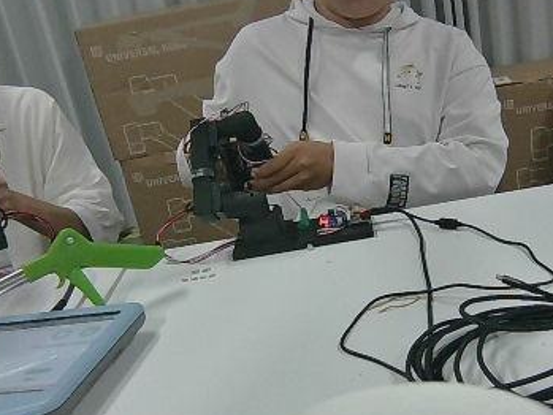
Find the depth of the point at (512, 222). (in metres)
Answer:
0.952 metres.
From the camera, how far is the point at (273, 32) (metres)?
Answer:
1.400 metres.
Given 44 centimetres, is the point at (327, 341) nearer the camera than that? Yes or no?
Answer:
No.
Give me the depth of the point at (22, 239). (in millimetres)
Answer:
1368 millimetres.
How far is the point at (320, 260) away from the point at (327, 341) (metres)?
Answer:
0.210 metres.
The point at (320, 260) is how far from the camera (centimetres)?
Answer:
96.4 centimetres.
